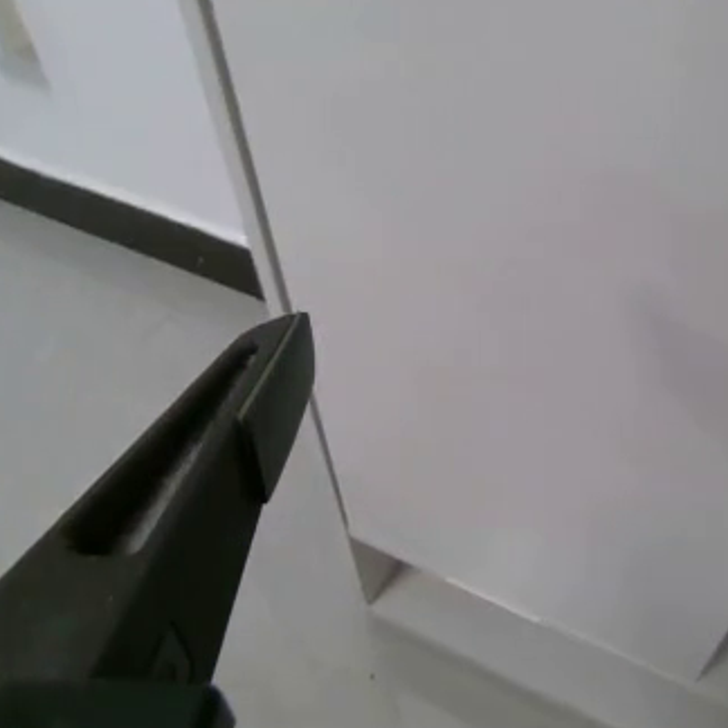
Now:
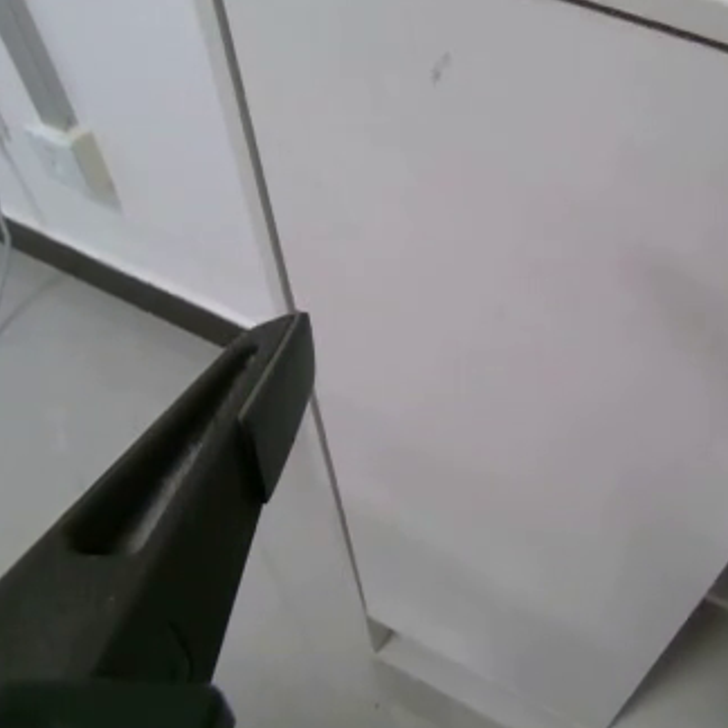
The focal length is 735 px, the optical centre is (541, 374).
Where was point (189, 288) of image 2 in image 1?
[134, 186]
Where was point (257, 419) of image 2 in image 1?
on the gripper
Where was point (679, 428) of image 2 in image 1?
out of view
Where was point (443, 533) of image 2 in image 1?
[445, 261]
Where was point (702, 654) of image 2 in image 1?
out of view
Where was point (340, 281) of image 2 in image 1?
out of view
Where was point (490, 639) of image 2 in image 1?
[527, 515]
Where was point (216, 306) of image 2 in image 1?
[166, 205]
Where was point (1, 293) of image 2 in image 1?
out of view
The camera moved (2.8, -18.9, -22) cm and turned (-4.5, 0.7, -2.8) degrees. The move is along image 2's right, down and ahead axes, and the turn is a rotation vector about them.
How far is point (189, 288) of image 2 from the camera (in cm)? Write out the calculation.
In image 1: (134, 186)
Lens distortion: small
With the camera's turn undone = (134, 186) rotated by (4.5, -0.7, 2.8) degrees = (123, 101)
Disparity in y = 101 − 288 = -187 px
Pixels from centre = 101 − 374 = -273 px
Depth = (focal length × move down − pixels from centre × move ahead) ÷ disparity = (735 × (-18.9) − (-273) × (-22)) ÷ (-187) = (-13891.5 − 6006) ÷ (-187) = -19897.5 ÷ (-187) = 106.4 cm
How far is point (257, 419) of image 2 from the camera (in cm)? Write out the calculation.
In image 1: it moves with the camera, so can't triangulate
Depth by eye ≈ 10.4 cm
